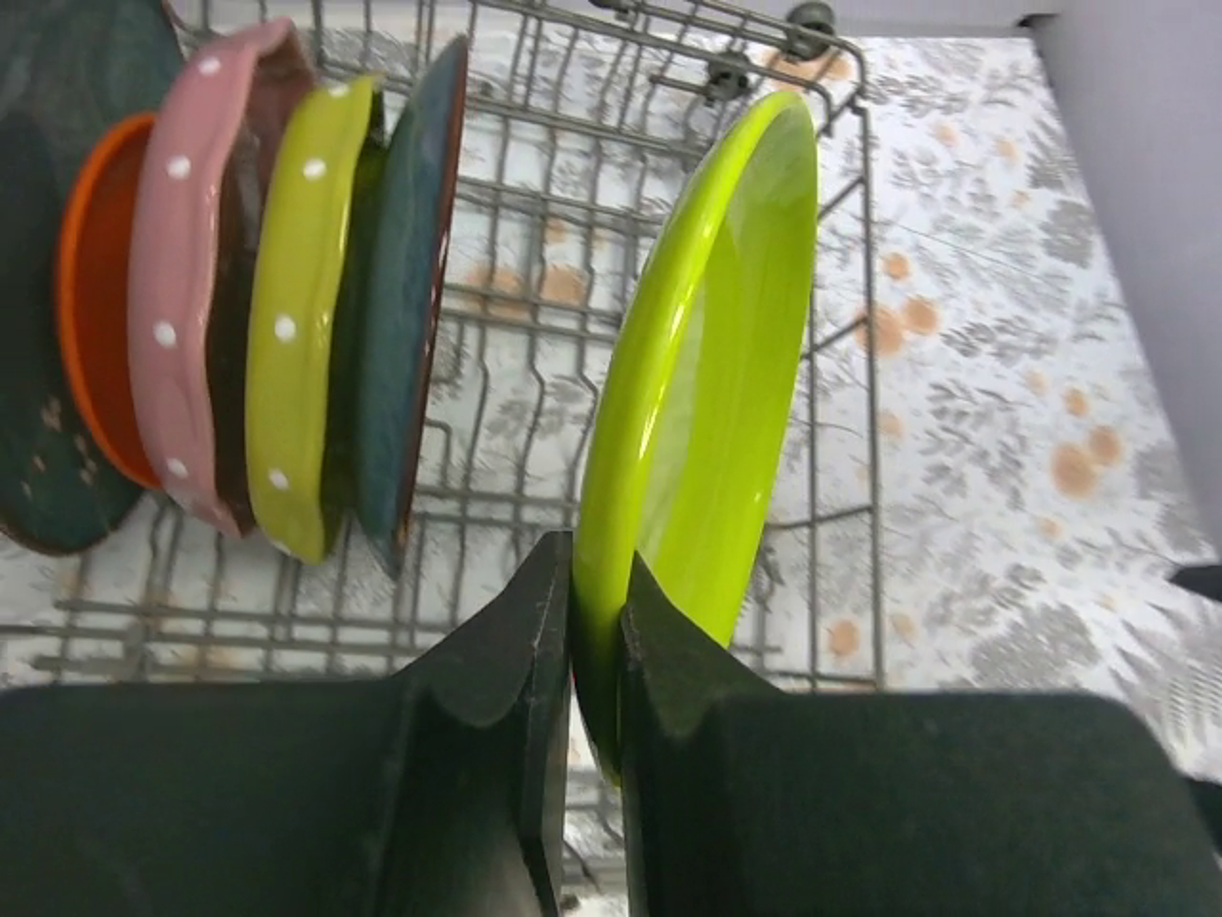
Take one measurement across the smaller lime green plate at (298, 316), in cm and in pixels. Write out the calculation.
Real size ≈ 15.6 cm
Edge pixels: (282, 547), (332, 86)
Size in the image = √((332 − 282)² + (547 − 86)²) = 464 px
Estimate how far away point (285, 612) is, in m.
0.365
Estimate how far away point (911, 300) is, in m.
0.526
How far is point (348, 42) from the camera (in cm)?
44.0
